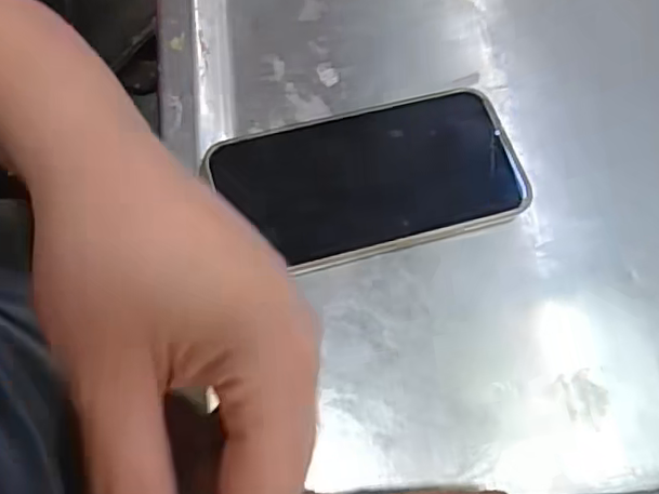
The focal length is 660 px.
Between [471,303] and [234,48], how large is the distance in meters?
0.189

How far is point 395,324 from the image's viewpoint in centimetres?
32.7

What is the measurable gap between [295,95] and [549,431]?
20.8 centimetres

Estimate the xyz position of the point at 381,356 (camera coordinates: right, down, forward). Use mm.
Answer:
(23, 52, 321)

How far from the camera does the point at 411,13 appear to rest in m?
0.386

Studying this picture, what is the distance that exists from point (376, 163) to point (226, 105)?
85mm

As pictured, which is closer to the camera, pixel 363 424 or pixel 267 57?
pixel 363 424

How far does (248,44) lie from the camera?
366mm

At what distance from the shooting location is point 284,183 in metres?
0.333

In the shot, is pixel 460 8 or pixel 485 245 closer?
pixel 485 245

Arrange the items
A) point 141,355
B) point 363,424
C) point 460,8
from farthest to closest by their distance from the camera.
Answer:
point 460,8 > point 363,424 > point 141,355

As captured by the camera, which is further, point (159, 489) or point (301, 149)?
point (301, 149)

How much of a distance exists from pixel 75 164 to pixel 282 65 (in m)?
0.207

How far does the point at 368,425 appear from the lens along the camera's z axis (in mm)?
308

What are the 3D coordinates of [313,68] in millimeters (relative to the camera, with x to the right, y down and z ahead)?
(-11, -100, 366)

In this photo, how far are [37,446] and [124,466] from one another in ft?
0.652

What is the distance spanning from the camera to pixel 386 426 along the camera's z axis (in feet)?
1.015

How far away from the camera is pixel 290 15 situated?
0.375 meters

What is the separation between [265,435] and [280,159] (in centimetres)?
19.8

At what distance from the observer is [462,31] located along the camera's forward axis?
1.278ft

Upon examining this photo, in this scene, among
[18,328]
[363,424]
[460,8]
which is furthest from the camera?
[460,8]

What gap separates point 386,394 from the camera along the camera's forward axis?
31.5 centimetres

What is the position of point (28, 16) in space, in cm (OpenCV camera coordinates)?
(-10.1, -7.7, 20.5)
